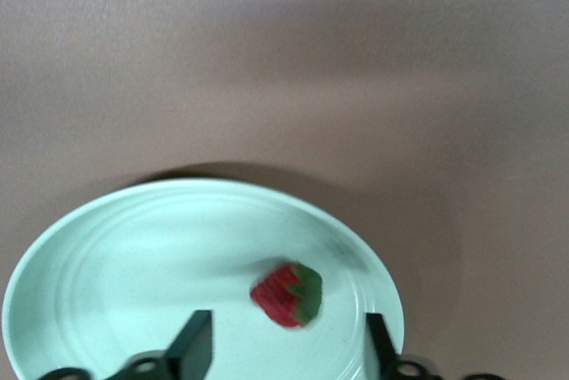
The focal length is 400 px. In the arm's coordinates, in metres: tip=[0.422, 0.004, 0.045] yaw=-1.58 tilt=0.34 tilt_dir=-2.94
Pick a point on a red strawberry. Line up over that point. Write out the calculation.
Red strawberry: at (287, 293)
Spot straight below the gripper: (286, 302)
Gap right in the picture ~ 0.000 m
Gap up in the picture ~ 0.003 m
Picture right, in the arm's axes = (cos(yaw), sin(yaw)) = (cos(-1.58), sin(-1.58)) = (-0.009, -1.000)
Picture up, in the arm's axes = (-sin(yaw), cos(yaw)) = (1.000, -0.009)
Move = gap right * picture right + gap up * picture up = 0.000 * (-0.009, -1.000) + 0.003 * (1.000, -0.009) = (0.003, 0.000) m
Target = tip + move = (0.422, 0.004) + (0.003, 0.000) = (0.425, 0.004) m
Distance to move = sqrt(0.003**2 + 0.000**2) = 0.003 m
Already lined up (within 0.02 m)? 0.003 < 0.02, so yes
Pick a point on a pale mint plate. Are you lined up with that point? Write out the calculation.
Pale mint plate: at (104, 288)
Spot straight below the gripper: (286, 302)
Gap right in the picture ~ -0.096 m
Gap up in the picture ~ -0.003 m
Picture right, in the arm's axes = (cos(yaw), sin(yaw)) = (cos(-1.58), sin(-1.58)) = (-0.009, -1.000)
Picture up, in the arm's axes = (-sin(yaw), cos(yaw)) = (1.000, -0.009)
Move = gap right * picture right + gap up * picture up = -0.096 * (-0.009, -1.000) + (-0.003) * (1.000, -0.009) = (-0.002, 0.096) m
Target = tip + move = (0.422, 0.004) + (-0.002, 0.096) = (0.420, 0.100) m
Distance to move = sqrt((-0.002)**2 + 0.096**2) = 0.096 m
Lined up (within 0.02 m)? 0.096 >= 0.02, so no
